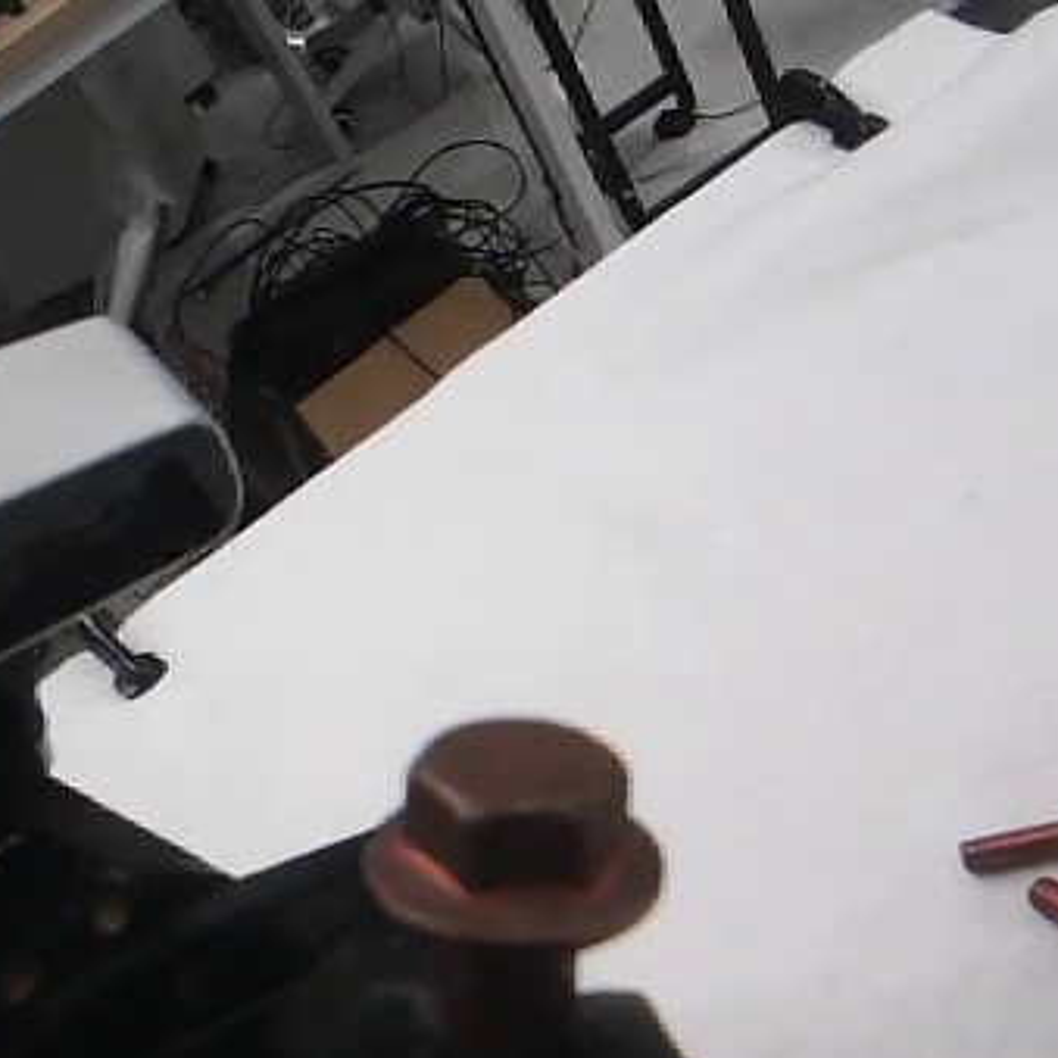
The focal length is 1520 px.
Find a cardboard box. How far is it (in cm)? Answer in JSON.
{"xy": [401, 366], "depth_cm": 191.3}
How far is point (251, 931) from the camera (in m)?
0.187
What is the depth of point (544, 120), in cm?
194.5
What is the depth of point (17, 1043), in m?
0.170
